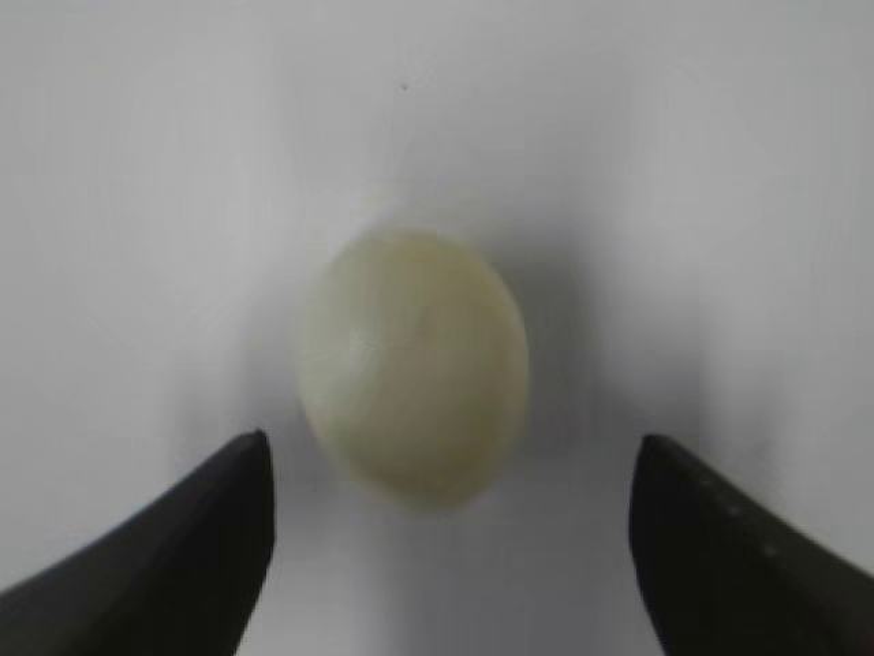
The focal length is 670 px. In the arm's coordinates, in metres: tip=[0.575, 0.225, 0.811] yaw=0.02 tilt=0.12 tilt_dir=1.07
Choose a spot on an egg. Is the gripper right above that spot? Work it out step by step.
Egg: at (413, 387)
Spot straight below the gripper: (453, 490)
Offset right in the image ≈ -0.008 m
Offset up in the image ≈ 0.021 m
Image right, in the arm's axes = (cos(yaw), sin(yaw)) = (cos(0.02), sin(0.02)) = (1.000, 0.020)
Image up, in the arm's axes = (-sin(yaw), cos(yaw)) = (-0.020, 1.000)
Move = offset right * image right + offset up * image up = -0.008 * (1.000, 0.020) + 0.021 * (-0.020, 1.000) = (-0.008, 0.021) m
New position = tip + move = (0.575, 0.225) + (-0.008, 0.021) = (0.567, 0.246) m
Length of the move = sqrt((-0.008)^2 + 0.021^2) = 0.022 m
Lined up (within 0.02 m)? 0.022 >= 0.02, so no
